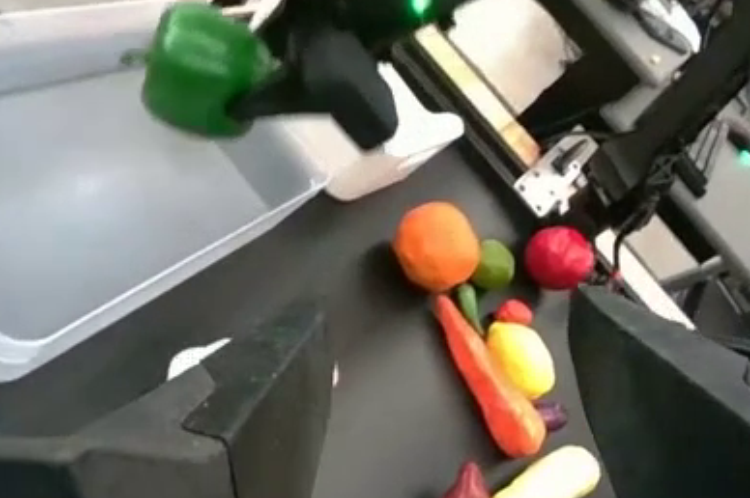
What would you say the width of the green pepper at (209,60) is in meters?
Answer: 0.061 m.
